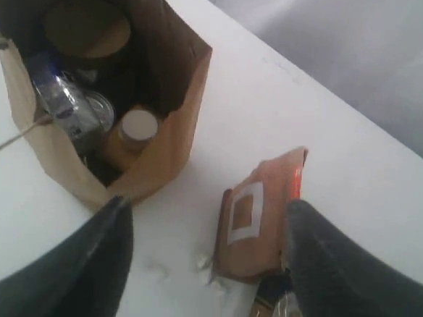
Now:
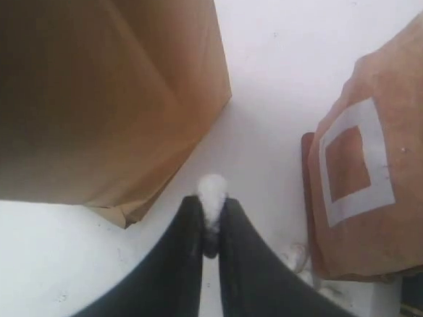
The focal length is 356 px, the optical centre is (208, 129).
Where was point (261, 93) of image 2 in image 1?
[208, 156]
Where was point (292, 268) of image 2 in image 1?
[201, 265]
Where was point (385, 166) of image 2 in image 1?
[259, 217]
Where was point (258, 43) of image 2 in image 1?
[213, 122]
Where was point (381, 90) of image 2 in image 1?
[267, 180]
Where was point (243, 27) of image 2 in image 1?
[207, 108]
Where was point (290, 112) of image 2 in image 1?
[222, 172]
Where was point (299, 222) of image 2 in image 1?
[211, 241]
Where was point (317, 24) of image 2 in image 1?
[252, 120]
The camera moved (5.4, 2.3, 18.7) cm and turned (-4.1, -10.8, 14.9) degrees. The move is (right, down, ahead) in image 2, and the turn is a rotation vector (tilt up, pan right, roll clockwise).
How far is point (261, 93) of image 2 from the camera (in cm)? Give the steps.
Match in image 1: (208, 156)
Lens distortion: small
With the camera's turn undone = (208, 156) rotated by (4.1, 10.8, -14.9) degrees = (279, 121)
Parallax in y = 121 - 93 = 28 px
Pixels from centre = 121 - 129 = -8 px
Depth = (focal length * move down - pixels from centre * move ahead) / parallax = (356 * 2.3 - (-8) * 18.7) / 28 = (818.8 - (-149.6)) / 28 = 968.4 / 28 = 34.6 cm
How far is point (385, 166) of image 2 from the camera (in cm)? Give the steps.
Match in image 1: (259, 217)
Lens distortion: small
With the camera's turn undone = (259, 217) rotated by (4.1, 10.8, -14.9) degrees = (347, 169)
Parallax in x = 347 - 385 = -38 px
Pixels from centre = 347 - 208 = 139 px
Depth = (focal length * move right - pixels from centre * move ahead) / parallax = (356 * 5.4 - 139 * 18.7) / (-38) = (1922.4 - 2599.3) / (-38) = -676.9 / (-38) = 17.8 cm
